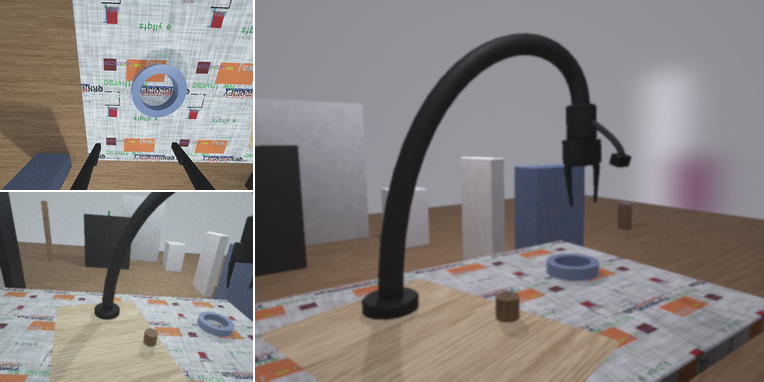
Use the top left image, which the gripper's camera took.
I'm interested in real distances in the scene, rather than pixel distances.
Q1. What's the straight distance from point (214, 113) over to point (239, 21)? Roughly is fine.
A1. 19 centimeters

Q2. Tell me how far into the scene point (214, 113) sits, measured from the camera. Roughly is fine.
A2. 25 centimeters

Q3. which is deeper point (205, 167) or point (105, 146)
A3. point (205, 167)

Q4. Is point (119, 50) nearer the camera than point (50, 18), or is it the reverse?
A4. point (119, 50)

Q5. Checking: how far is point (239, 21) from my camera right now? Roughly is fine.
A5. 19 centimeters

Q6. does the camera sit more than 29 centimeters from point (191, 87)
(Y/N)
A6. N

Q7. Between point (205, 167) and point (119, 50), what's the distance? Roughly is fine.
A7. 154 centimeters

